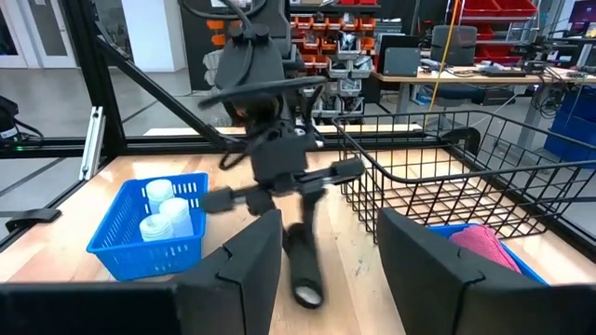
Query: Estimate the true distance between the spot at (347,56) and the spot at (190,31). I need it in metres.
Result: 2.77 metres
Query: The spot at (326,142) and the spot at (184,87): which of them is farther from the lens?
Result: the spot at (184,87)
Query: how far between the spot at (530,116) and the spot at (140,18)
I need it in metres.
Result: 4.86 metres
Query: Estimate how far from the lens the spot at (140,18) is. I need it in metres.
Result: 4.21 metres
